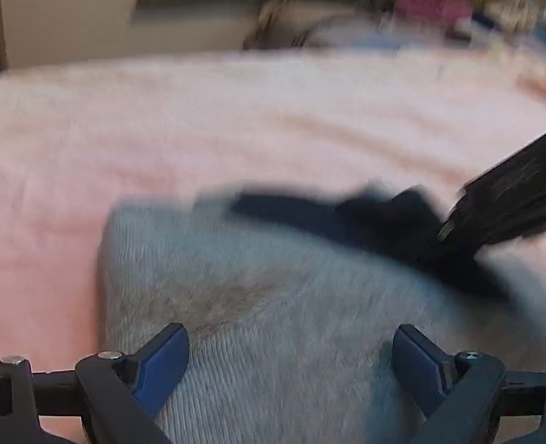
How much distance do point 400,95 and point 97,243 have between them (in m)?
0.38

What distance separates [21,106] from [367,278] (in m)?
0.42

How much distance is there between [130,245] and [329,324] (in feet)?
0.34

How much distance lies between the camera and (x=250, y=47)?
1145mm

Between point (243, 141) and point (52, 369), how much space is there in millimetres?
240

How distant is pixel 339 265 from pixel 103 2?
1.19 metres

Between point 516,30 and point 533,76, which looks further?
point 516,30

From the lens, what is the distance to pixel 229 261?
18.5 cm

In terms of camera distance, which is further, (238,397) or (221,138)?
(221,138)

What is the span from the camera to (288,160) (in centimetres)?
33.6

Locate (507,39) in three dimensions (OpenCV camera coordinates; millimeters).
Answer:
(647, -513, 1046)

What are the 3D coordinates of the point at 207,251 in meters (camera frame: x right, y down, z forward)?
(-0.028, 0.013, 0.192)

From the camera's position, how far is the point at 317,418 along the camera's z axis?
12.5cm

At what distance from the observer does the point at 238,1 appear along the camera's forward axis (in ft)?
3.85

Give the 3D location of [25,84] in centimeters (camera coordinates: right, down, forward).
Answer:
(-30.4, -16.8, 46.7)

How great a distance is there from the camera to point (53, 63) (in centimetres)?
110.7

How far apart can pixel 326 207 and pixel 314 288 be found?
7.5 centimetres

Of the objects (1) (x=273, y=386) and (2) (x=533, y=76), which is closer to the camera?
(1) (x=273, y=386)

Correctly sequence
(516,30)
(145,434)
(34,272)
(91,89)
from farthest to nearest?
(516,30) > (91,89) > (34,272) > (145,434)

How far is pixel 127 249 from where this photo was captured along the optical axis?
0.20m

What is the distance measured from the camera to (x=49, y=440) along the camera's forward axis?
0.06 meters

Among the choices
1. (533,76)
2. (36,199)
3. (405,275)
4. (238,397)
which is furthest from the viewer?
(533,76)

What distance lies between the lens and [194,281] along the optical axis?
0.18 metres
